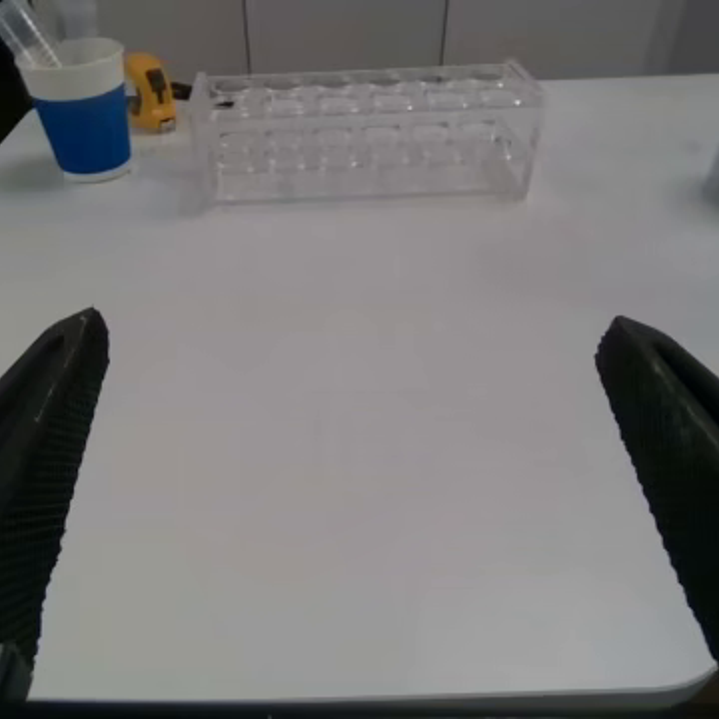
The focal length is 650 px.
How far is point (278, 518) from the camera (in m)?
0.268
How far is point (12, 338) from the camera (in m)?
0.367
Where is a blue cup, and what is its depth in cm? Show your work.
Position in the image: (74, 90)
Opposite edges: (44, 128), (124, 96)
Apparent size = √((124 - 44)² + (128 - 96)²) = 86 px
Physical size ≈ 6.4 cm
Depth = focal length × physical size / apparent size = 650 × 6.4 / 86 = 48.4 cm
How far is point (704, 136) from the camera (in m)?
0.530
